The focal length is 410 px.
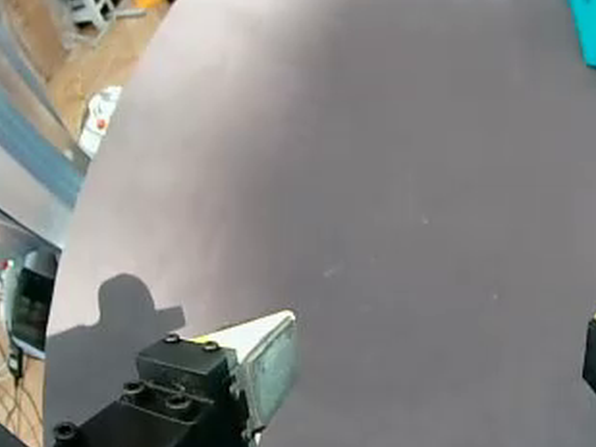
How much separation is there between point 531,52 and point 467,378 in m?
0.415

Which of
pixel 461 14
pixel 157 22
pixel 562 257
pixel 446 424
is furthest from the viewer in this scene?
pixel 157 22

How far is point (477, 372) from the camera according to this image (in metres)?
0.323

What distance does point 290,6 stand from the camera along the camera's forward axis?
535mm

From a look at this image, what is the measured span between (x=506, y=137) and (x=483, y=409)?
291 millimetres

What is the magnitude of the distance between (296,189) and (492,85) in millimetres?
265

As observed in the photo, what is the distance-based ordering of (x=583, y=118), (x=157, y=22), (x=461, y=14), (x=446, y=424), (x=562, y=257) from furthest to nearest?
(x=157, y=22), (x=461, y=14), (x=583, y=118), (x=562, y=257), (x=446, y=424)

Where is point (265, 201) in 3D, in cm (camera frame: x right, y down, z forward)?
(-3.5, -2.2, 42.5)

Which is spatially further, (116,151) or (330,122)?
(116,151)

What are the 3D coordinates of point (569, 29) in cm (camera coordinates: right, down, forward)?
(37.5, -28.2, 43.7)

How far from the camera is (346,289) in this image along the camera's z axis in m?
0.376

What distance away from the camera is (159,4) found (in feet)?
5.934

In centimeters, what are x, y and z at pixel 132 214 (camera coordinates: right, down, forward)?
(-19.9, -0.4, 45.3)

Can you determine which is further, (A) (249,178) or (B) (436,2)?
(B) (436,2)

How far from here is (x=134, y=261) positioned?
16.98 inches

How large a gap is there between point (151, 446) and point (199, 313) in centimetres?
34.8

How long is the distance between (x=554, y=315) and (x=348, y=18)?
1.487 ft

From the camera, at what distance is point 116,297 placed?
0.420m

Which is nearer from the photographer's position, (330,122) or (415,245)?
(415,245)

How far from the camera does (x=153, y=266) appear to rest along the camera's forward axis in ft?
1.391

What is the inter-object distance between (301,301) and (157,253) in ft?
0.558

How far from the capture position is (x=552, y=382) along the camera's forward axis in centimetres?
30.1

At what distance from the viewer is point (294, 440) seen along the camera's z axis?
13.27 inches
